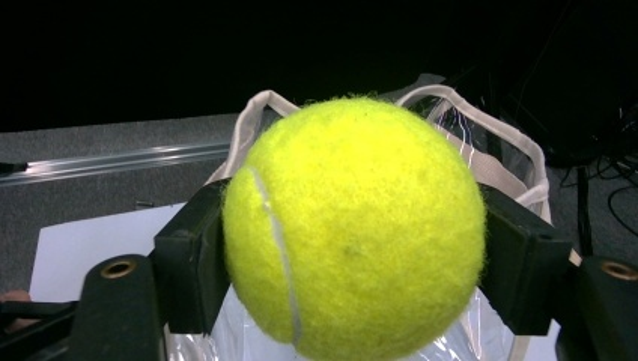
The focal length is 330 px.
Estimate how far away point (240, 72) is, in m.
1.27
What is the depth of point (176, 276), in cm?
6.7
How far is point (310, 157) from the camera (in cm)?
6.6
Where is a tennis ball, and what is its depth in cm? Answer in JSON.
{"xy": [352, 211], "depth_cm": 6.1}
